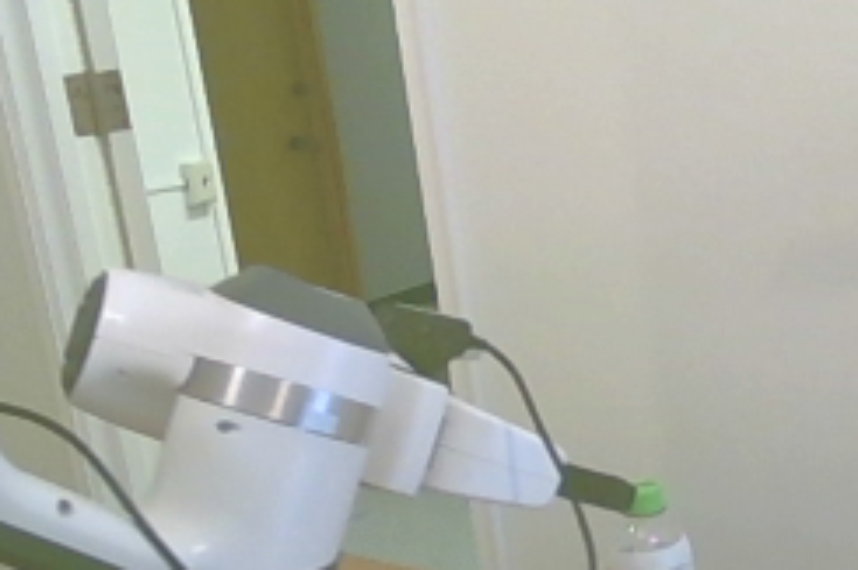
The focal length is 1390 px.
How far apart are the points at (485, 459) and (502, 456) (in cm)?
1.0
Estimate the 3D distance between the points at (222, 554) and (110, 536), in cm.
5.3
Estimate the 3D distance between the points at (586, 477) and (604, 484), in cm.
1.8
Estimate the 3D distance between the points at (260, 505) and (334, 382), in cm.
6.5
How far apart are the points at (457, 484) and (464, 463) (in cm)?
1.2
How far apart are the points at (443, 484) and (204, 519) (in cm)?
14.9
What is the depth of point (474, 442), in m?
0.736
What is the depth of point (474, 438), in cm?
73.6
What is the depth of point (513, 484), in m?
0.748
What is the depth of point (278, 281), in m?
0.647
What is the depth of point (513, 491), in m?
0.749
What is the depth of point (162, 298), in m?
0.671
